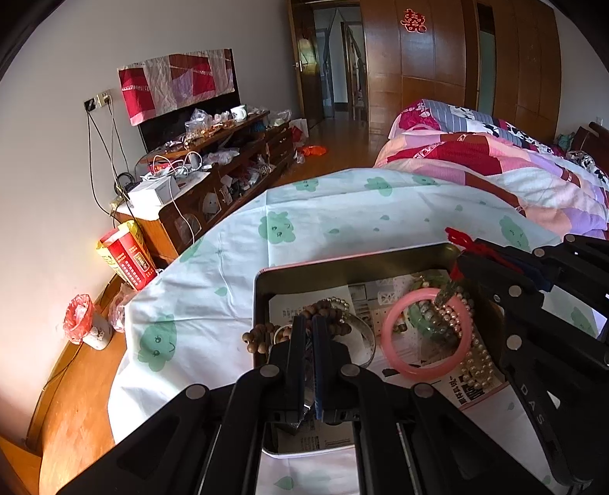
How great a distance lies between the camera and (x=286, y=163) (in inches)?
77.01

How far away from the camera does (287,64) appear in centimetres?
227.4

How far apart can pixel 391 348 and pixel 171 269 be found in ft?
0.90

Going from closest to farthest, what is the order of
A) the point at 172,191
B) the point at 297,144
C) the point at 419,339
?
the point at 419,339 < the point at 172,191 < the point at 297,144

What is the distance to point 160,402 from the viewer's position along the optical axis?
0.472 ft

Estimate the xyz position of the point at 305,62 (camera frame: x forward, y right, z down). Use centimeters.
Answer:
(253.1, 0.7, -253.0)

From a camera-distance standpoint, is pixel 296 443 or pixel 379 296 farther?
pixel 379 296

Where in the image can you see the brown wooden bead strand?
(327,310)

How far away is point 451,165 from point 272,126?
57.83 inches

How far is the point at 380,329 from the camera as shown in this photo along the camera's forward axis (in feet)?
0.65

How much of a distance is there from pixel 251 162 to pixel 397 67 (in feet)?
7.14

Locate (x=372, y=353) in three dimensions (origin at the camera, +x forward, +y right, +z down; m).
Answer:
(0.182, 0.057, 0.089)

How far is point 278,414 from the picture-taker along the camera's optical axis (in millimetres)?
62

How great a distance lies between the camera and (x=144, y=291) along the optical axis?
261 millimetres

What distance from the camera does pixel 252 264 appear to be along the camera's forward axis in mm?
273

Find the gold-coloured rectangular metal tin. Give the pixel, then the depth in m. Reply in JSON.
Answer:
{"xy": [342, 265], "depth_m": 0.217}

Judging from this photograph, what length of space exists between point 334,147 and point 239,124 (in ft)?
4.79

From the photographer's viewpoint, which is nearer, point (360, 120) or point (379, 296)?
point (379, 296)

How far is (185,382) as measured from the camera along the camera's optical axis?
0.16 m
